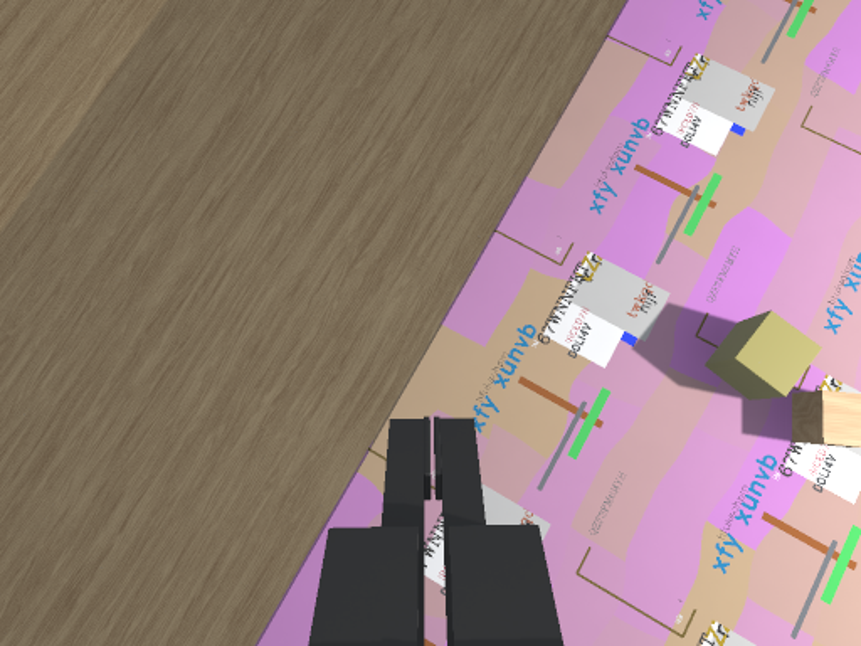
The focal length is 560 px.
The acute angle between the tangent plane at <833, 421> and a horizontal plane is 0 deg.
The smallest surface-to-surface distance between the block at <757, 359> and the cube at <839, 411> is 19 mm.
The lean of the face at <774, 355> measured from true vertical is 90 deg.
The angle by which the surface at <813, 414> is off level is 90 deg.
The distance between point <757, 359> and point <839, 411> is 63 mm.
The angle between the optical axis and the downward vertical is 11 deg.
